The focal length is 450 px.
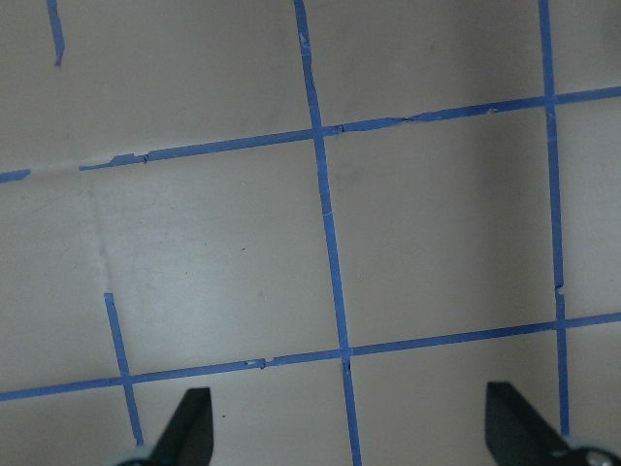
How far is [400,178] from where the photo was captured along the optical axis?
46.9 centimetres

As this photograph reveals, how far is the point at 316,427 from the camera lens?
51.2cm

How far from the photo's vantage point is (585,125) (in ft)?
1.510

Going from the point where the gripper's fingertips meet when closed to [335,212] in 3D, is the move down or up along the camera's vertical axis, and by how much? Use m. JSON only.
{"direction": "up", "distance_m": 0.079}

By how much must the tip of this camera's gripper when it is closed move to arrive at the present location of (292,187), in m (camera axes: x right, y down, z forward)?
(-0.036, -0.104, 0.311)

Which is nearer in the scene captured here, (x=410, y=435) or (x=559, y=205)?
(x=559, y=205)

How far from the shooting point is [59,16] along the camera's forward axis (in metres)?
0.444

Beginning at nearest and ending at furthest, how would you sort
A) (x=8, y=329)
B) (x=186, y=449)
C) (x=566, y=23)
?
(x=186, y=449) → (x=566, y=23) → (x=8, y=329)

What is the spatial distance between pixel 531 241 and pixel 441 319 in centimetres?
12.8

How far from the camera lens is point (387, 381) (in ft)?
1.651

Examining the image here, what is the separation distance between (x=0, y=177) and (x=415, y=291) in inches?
17.97

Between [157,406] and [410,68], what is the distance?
458mm

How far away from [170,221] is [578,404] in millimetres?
499

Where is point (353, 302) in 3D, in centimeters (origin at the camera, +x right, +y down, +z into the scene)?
(4.1, 7.9, 48.9)

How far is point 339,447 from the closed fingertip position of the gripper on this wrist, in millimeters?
404

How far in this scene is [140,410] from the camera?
508 mm

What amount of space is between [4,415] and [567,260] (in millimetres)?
652

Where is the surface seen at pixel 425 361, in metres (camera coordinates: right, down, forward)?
(0.122, 0.147, 0.499)

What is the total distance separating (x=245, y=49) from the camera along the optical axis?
1.473ft

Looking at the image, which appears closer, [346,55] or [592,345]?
[346,55]

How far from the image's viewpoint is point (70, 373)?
19.74 inches

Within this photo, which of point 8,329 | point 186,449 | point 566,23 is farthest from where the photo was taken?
point 8,329

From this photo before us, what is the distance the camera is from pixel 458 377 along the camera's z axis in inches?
19.77

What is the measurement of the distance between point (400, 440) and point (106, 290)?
14.55 inches

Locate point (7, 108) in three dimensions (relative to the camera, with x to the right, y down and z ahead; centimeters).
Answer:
(-31.7, -12.5, 45.8)

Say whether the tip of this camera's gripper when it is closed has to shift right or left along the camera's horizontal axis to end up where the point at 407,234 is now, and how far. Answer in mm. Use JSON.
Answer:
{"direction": "right", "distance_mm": 86}

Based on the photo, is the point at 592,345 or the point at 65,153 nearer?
the point at 65,153
